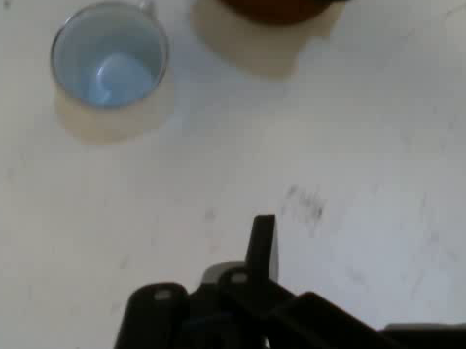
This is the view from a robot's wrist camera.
Prompt: Width across the white mug @ (110, 68), please. [cm]
Response: The white mug @ (110, 68) is roughly 8.6cm across.

